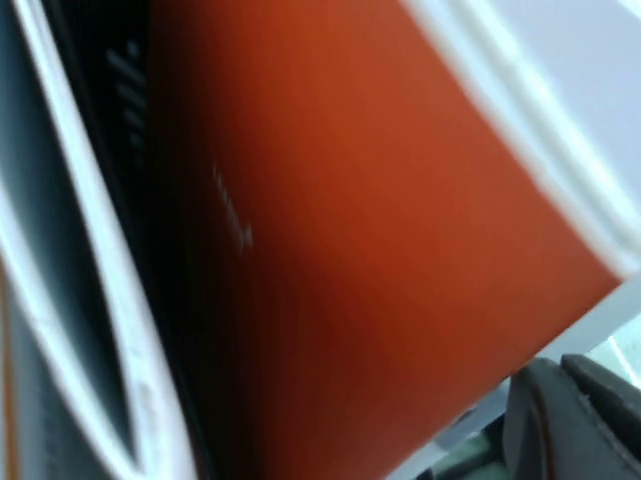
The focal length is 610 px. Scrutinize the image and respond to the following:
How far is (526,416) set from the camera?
0.338ft

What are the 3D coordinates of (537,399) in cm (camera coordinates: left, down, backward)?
(-3.4, 2.4, -9.8)

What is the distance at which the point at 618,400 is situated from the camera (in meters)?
0.094

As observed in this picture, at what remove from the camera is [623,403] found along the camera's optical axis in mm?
93

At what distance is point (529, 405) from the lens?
0.101 m

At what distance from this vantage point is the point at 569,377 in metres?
0.102

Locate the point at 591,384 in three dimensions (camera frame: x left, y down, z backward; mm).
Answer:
(-44, 22, -100)

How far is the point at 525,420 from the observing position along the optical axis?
104mm

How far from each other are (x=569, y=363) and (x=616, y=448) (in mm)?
29

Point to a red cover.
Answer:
(351,251)

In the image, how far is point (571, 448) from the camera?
8.1 cm

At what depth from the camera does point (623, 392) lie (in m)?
0.096
